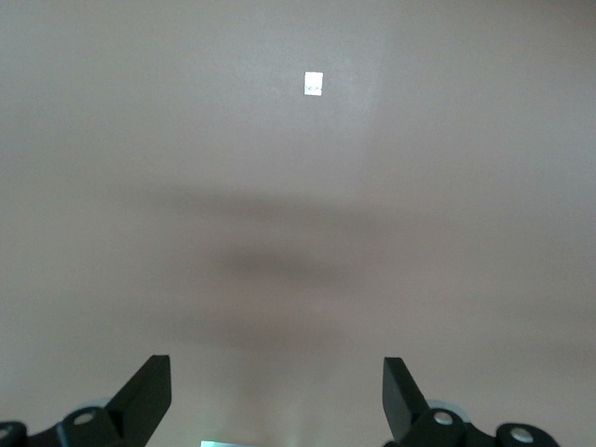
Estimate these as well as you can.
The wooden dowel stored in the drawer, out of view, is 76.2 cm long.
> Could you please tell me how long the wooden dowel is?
76.2 cm
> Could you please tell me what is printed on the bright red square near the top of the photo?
The small square near the top is actually white rather than red, and any marks on it are too faint to read.
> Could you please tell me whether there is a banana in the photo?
No, there is no banana in the photo.
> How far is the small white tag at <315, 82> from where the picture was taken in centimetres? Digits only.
50.7
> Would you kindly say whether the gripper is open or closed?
The gripper is open, with a wide gap between its two fingers.
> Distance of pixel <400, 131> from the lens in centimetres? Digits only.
52.8
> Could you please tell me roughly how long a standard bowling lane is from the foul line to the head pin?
About 18.3 metres (60 feet)
